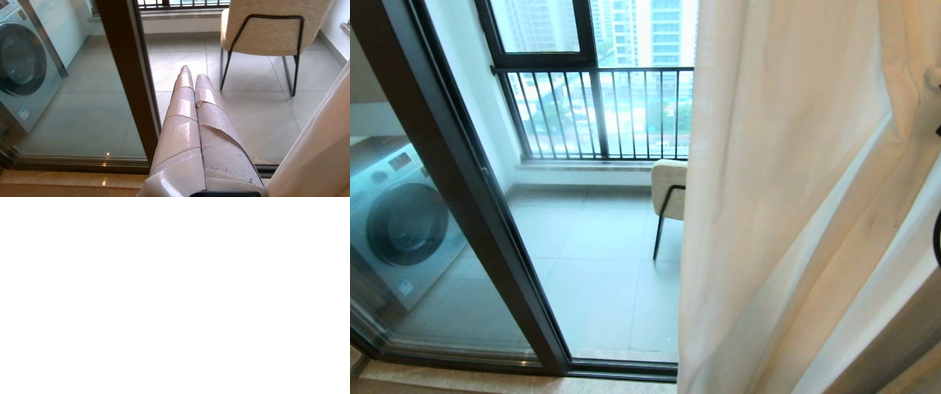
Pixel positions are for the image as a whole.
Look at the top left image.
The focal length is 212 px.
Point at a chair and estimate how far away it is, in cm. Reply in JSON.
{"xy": [276, 20], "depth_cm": 121.3}
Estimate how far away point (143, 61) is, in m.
0.656
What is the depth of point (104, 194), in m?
1.166
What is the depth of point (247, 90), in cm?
171.9
